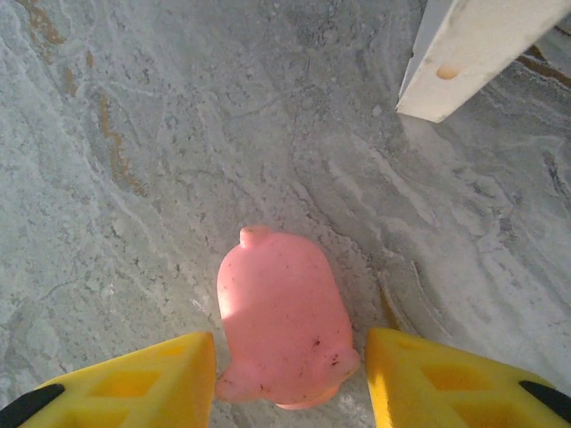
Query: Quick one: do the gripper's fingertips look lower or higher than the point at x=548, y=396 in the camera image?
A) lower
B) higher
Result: B
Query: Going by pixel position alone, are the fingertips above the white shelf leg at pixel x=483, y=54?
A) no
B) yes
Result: A
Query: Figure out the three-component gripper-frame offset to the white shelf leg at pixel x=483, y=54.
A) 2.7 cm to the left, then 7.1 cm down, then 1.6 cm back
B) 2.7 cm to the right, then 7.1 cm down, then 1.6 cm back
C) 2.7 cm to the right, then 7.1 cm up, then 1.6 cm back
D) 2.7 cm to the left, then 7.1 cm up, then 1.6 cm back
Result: C
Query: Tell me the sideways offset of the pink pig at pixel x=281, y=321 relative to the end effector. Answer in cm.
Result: 0.2 cm to the left
